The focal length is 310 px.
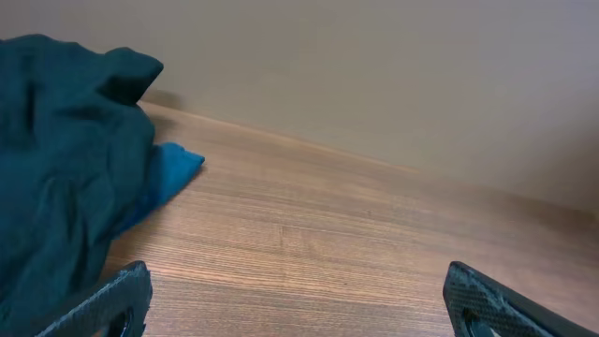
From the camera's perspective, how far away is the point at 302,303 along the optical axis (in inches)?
11.73

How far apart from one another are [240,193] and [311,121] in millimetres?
265

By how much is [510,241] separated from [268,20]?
591mm

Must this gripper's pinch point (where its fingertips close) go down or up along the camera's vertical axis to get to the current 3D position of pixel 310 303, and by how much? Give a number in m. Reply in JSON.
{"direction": "down", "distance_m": 0.100}

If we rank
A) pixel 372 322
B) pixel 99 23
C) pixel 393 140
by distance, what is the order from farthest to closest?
pixel 393 140, pixel 99 23, pixel 372 322

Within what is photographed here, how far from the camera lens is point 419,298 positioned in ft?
1.17

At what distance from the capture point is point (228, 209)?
382 millimetres

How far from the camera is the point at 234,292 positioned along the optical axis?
28.5 cm

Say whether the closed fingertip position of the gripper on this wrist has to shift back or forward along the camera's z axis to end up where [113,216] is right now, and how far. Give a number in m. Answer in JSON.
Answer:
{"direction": "forward", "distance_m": 0.156}

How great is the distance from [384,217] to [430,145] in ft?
0.94

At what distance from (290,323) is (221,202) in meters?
0.17

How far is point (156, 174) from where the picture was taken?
0.36 meters

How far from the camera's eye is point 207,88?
0.57 meters

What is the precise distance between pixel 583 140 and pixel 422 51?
495mm

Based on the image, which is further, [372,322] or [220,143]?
[220,143]

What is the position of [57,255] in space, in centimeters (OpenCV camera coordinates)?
(-16.4, 5.8, 20.3)

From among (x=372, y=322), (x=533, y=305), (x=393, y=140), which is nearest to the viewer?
(x=533, y=305)

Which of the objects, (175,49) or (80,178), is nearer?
(80,178)

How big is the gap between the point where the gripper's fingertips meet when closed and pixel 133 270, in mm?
48

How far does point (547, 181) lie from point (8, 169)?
1.02 meters

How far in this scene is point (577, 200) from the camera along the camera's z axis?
828 mm

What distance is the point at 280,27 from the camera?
523mm

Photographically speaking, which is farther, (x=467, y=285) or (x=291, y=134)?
(x=291, y=134)

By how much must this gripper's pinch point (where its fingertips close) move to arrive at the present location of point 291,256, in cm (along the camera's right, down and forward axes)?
(-1.0, 6.6, 25.4)

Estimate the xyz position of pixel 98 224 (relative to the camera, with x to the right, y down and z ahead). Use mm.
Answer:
(-159, 43, 237)

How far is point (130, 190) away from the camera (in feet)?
0.91

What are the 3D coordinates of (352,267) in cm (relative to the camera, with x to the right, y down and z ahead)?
(6.2, 11.7, 36.4)
